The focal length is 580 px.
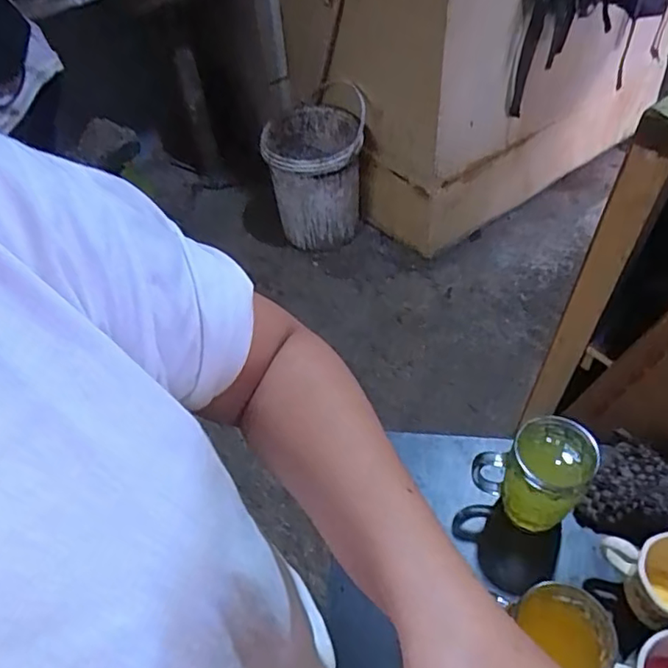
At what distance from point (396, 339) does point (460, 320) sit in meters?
0.195

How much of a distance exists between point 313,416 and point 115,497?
0.144m

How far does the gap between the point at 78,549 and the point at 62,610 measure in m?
0.020

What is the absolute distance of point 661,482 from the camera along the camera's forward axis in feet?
2.027

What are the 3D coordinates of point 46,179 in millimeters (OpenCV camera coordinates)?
(-117, -63, 238)

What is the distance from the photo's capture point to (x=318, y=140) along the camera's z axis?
1.757m

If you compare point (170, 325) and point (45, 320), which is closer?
point (45, 320)

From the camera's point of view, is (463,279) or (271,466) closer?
(271,466)

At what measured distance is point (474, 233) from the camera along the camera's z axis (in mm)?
1837

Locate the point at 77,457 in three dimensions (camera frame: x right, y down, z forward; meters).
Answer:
(-0.096, 0.046, 0.220)

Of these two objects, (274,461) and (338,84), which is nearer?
(274,461)

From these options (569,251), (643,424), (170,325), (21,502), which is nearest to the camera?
(21,502)

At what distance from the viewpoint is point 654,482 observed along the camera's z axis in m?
0.616

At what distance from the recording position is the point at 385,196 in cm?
174.0

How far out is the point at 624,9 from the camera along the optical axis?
1.304 metres

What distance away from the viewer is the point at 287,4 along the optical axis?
1584mm

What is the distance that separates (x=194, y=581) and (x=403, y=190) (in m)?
1.541

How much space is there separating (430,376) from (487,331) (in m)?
0.217

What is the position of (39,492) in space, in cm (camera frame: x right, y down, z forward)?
(-10.5, 5.7, 20.9)

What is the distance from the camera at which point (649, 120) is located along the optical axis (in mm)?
560

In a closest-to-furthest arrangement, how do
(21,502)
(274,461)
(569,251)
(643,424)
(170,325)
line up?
(21,502)
(170,325)
(274,461)
(643,424)
(569,251)

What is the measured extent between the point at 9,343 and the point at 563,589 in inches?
17.39

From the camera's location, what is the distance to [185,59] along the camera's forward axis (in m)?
1.816
